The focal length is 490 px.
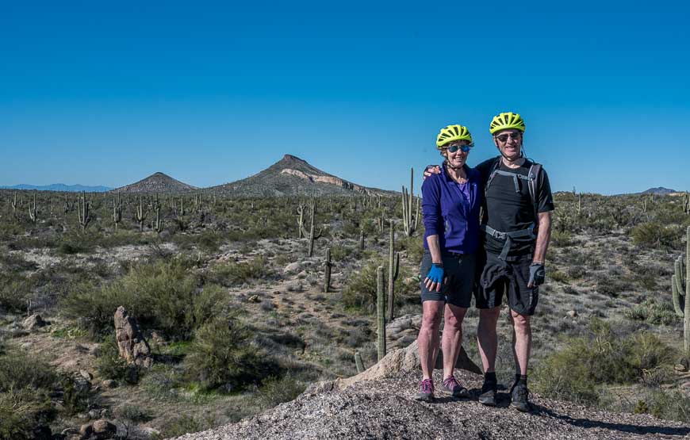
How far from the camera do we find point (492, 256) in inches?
152

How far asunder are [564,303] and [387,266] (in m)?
5.40

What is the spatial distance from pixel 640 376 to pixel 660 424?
4.15 m

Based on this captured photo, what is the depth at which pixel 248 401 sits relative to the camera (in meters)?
7.60

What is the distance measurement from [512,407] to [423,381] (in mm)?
757

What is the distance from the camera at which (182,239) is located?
24.7 meters

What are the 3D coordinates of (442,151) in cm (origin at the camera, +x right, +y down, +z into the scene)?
(81, -58, 405)

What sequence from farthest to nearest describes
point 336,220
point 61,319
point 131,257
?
1. point 336,220
2. point 131,257
3. point 61,319

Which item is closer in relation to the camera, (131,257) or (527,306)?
(527,306)

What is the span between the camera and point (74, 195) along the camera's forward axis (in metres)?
65.4

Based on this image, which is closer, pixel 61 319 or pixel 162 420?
pixel 162 420

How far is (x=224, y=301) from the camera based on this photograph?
11.7 meters

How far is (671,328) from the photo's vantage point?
10945mm

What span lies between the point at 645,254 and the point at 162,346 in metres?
19.3

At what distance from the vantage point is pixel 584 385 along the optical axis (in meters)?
7.24

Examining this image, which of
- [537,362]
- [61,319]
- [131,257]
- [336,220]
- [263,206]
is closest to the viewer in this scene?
[537,362]

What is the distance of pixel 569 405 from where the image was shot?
4480 millimetres

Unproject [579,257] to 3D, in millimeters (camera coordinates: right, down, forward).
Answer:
(9651, 1535, 19984)

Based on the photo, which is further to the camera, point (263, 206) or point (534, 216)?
point (263, 206)

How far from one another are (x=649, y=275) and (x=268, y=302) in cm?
1257

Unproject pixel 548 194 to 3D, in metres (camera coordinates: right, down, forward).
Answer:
(1.58, -0.20, 3.76)

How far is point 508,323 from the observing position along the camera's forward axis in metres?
11.7

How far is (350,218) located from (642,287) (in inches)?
973
